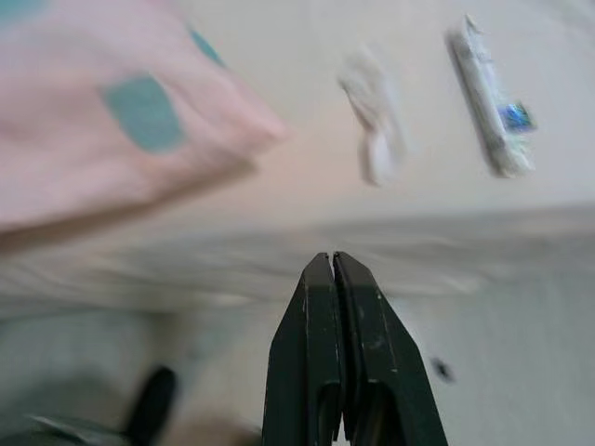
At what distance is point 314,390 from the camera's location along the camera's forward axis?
6.5 centimetres

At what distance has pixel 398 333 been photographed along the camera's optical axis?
0.076 m

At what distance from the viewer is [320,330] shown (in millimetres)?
75

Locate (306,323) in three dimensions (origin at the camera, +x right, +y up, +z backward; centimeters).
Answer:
(0.1, -2.2, -7.7)

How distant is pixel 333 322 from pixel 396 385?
1.7 cm

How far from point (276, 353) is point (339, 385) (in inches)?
0.52

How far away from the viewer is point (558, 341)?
894 mm

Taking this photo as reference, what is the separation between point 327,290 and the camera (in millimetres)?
85

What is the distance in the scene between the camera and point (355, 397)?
0.227ft

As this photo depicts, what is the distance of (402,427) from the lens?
6.1 cm

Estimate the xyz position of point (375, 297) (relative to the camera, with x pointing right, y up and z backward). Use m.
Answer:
(0.017, -0.018, -0.082)

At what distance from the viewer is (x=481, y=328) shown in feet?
2.924

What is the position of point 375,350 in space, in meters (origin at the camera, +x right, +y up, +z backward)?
(0.014, -0.025, -0.070)

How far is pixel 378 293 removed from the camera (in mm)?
84

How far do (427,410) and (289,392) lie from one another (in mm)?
24
